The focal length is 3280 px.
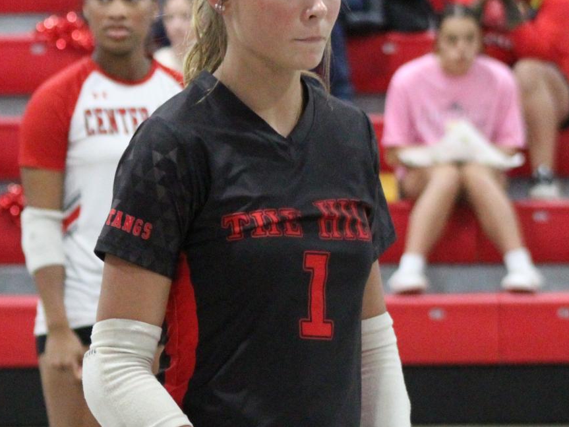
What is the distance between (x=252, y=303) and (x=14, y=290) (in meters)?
9.34

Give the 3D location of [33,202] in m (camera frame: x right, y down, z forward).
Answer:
(-0.51, -0.02, 6.68)

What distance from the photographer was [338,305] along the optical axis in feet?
12.3

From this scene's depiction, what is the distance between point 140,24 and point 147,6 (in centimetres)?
4

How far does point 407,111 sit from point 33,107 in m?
6.07

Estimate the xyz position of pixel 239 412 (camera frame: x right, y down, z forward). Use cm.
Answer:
(-5, 22, 366)

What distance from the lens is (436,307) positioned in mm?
11803

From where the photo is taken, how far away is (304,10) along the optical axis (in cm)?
365

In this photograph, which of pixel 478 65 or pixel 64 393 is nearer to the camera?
pixel 64 393

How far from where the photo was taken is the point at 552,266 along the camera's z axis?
42.7 feet

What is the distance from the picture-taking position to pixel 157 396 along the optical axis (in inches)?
141

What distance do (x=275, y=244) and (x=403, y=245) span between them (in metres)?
9.15

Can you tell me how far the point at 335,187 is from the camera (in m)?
3.77

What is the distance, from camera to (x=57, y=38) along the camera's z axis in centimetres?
1377

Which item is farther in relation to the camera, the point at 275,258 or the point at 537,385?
the point at 537,385

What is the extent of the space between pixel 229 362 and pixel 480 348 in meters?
8.25

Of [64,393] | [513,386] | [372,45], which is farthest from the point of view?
[372,45]

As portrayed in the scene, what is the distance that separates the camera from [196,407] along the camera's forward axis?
3695mm

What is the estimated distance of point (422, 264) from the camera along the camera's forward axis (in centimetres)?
1236

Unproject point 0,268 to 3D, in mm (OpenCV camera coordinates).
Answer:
(-1121, 217, 12956)

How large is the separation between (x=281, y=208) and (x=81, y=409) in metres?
2.83

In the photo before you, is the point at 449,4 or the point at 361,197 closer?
the point at 361,197

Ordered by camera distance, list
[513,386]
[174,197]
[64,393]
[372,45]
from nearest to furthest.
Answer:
[174,197]
[64,393]
[513,386]
[372,45]
